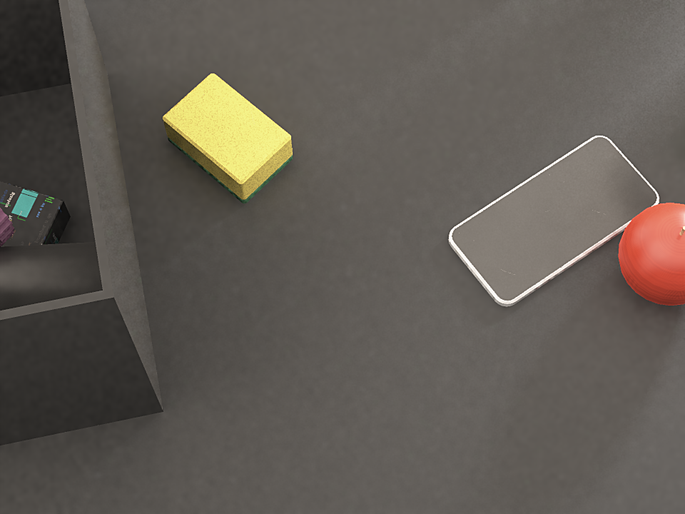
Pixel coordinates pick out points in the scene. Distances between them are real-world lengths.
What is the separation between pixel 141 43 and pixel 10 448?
0.36m

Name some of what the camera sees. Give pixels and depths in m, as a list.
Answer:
- sponge [228,138]: 1.035 m

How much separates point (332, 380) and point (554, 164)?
249mm

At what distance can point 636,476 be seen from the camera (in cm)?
95.9

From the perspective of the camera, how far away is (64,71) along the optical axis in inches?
42.44

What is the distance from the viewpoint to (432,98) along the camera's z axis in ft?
3.58

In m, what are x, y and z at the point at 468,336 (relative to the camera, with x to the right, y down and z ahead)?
(0.095, 0.060, 1.004)

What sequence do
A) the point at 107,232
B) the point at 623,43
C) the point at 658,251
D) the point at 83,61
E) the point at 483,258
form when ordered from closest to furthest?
1. the point at 107,232
2. the point at 83,61
3. the point at 658,251
4. the point at 483,258
5. the point at 623,43

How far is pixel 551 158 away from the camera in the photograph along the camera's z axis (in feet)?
3.50

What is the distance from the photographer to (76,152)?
3.508 feet

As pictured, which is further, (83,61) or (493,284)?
(493,284)

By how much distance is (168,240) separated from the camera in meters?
1.04

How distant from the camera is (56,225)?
1.02 m

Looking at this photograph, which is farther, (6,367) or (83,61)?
(83,61)

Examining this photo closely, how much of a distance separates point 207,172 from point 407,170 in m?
0.16

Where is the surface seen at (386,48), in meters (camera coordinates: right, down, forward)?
(0.037, -0.174, 1.110)

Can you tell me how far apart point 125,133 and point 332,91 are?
6.80 inches

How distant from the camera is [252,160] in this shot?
102.6cm
